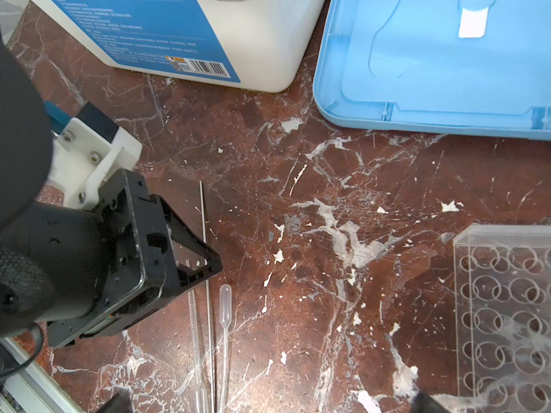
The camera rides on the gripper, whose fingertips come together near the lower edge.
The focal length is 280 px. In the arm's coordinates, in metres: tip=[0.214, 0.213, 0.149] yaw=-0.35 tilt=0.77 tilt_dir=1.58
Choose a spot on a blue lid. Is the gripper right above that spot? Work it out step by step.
Blue lid: at (524, 68)
Going straight down, the gripper lands at: (320, 354)
Offset right in the picture ~ 0.170 m
Offset up in the picture ~ 0.203 m
Picture right, in the arm's axes = (cos(yaw), sin(yaw)) = (cos(-0.35), sin(-0.35)) = (0.939, -0.343)
Picture up, in the arm's axes = (-sin(yaw), cos(yaw)) = (0.343, 0.939)
Move = offset right * picture right + offset up * picture up = 0.170 * (0.939, -0.343) + 0.203 * (0.343, 0.939) = (0.229, 0.132) m
New position = tip + move = (0.214, 0.213) + (0.229, 0.132) = (0.443, 0.345) m
Distance to move = sqrt(0.229**2 + 0.132**2) = 0.264 m
Lined up (within 0.02 m)? 0.264 >= 0.02, so no
